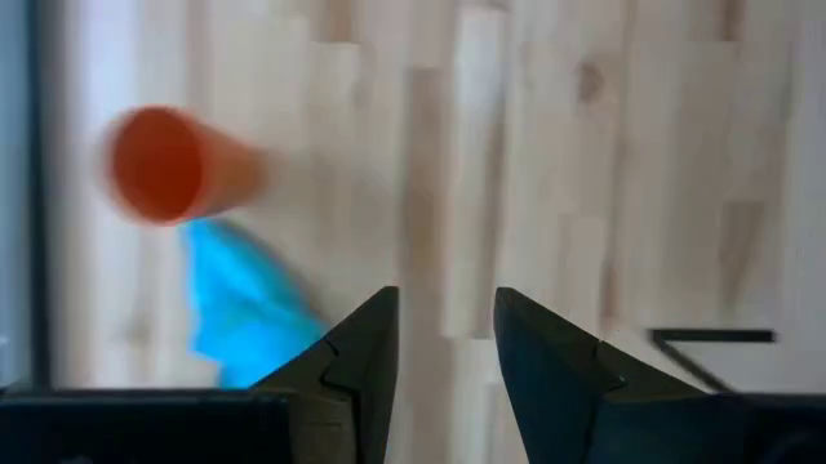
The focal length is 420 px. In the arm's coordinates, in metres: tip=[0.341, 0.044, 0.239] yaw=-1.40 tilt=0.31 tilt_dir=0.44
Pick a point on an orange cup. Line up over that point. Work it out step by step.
Orange cup: at (185, 173)
Where the gripper would land: (454, 243)
Error right in the image ≈ -0.218 m
Error up in the image ≈ 0.060 m
Image right, in the arm's axes = (cos(yaw), sin(yaw)) = (cos(-1.40), sin(-1.40)) = (0.170, -0.985)
Image up, in the arm's axes = (-sin(yaw), cos(yaw)) = (0.985, 0.170)
Move = error right × image right + error up × image up = -0.218 × (0.170, -0.985) + 0.060 × (0.985, 0.170) = (0.022, 0.225) m
Goal = tip + move = (0.341, 0.044) + (0.022, 0.225) = (0.363, 0.269) m
Length of the move = √(0.022² + 0.225²) = 0.226 m
Already lined up (within 0.02 m)? 0.226 ≥ 0.02, so no
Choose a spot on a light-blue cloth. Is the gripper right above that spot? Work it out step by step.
Light-blue cloth: at (260, 328)
Where the gripper would land: (454, 243)
Error right in the image ≈ -0.155 m
Error up in the image ≈ -0.066 m
Image right, in the arm's axes = (cos(yaw), sin(yaw)) = (cos(-1.40), sin(-1.40)) = (0.170, -0.985)
Image up, in the arm's axes = (-sin(yaw), cos(yaw)) = (0.985, 0.170)
Move = error right × image right + error up × image up = -0.155 × (0.170, -0.985) + (-0.066) × (0.985, 0.170) = (-0.091, 0.141) m
Goal = tip + move = (0.341, 0.044) + (-0.091, 0.141) = (0.250, 0.185) m
Length of the move = √((-0.091)² + 0.141²) = 0.168 m
Lined up (within 0.02 m)? 0.168 ≥ 0.02, so no
